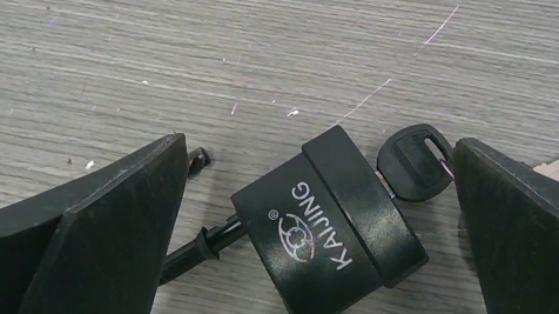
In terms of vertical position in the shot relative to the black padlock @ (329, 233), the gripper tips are further up.
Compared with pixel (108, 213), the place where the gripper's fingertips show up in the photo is higher.
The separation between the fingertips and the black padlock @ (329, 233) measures 2.9 cm.
